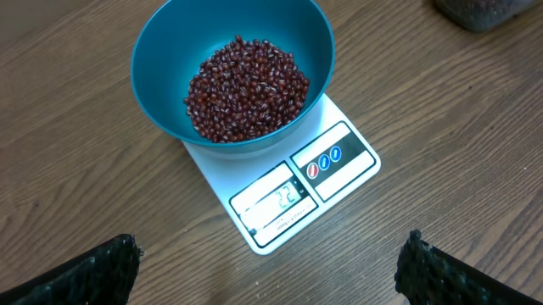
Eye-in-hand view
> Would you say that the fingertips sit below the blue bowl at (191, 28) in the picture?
yes
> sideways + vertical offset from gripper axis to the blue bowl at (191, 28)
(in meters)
left: 0.080 m, up: 0.064 m
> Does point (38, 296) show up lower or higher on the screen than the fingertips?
lower
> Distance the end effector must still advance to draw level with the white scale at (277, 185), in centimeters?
approx. 15.5 cm
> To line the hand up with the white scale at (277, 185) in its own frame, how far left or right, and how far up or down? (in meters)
right: 0.006 m, down: 0.073 m
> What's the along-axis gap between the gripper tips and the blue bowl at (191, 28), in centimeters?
approx. 22.8 cm
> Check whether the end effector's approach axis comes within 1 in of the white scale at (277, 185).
no
